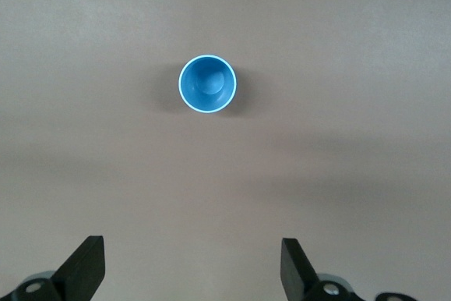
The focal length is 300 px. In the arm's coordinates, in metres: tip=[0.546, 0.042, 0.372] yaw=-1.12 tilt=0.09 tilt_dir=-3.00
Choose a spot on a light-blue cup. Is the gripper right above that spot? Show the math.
Light-blue cup: at (207, 79)
Spot straight below the gripper: (212, 125)
Offset right in the image ≈ -0.008 m
Offset up in the image ≈ 0.080 m
Image right, in the arm's axes = (cos(yaw), sin(yaw)) = (cos(-1.12), sin(-1.12)) = (0.436, -0.900)
Image up, in the arm's axes = (-sin(yaw), cos(yaw)) = (0.900, 0.436)
Move = offset right × image right + offset up × image up = -0.008 × (0.436, -0.900) + 0.080 × (0.900, 0.436) = (0.069, 0.042) m
New position = tip + move = (0.546, 0.042) + (0.069, 0.042) = (0.615, 0.084) m
Distance to move = √(0.069² + 0.042²) = 0.081 m
Lined up (within 0.02 m)? 0.081 ≥ 0.02, so no
